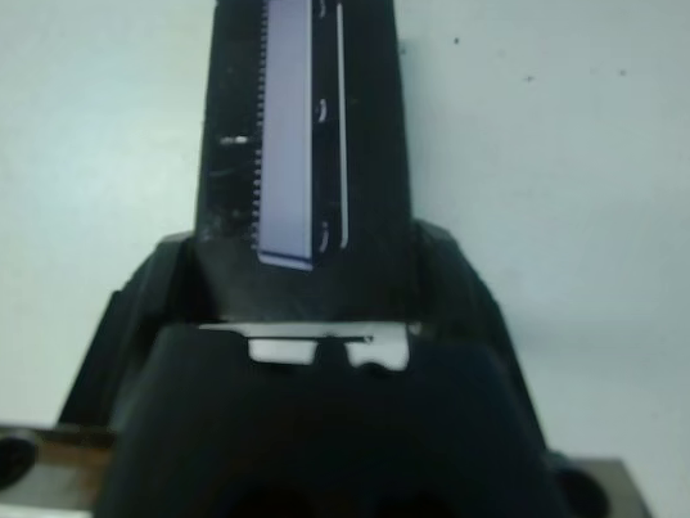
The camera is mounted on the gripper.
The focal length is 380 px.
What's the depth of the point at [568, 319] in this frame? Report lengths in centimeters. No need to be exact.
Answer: The estimated depth of the point at [568, 319] from the camera is 16 centimeters.
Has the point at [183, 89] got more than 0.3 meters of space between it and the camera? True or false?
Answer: False.
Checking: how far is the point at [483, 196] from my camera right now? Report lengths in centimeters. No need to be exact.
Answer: The point at [483, 196] is at a depth of 16 centimeters.
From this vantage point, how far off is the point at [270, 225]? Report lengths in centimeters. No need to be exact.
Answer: Measured from the camera, the point at [270, 225] is 10 centimeters away.
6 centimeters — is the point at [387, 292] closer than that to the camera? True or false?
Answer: False.
